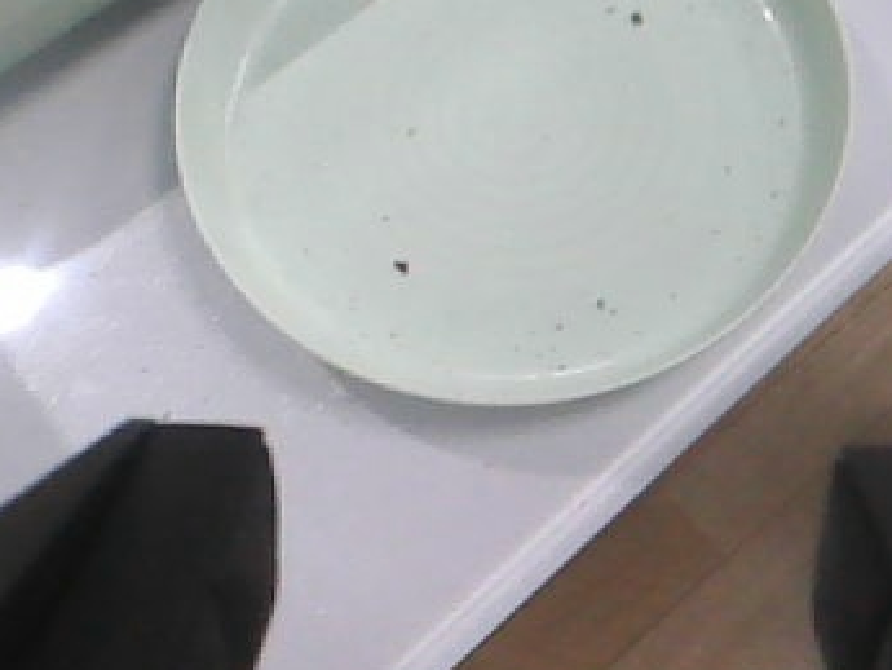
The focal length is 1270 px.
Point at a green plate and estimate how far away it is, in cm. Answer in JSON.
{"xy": [513, 84], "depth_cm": 36.5}
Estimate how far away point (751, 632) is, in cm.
104.0
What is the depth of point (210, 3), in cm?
36.0
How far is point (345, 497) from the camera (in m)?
0.328
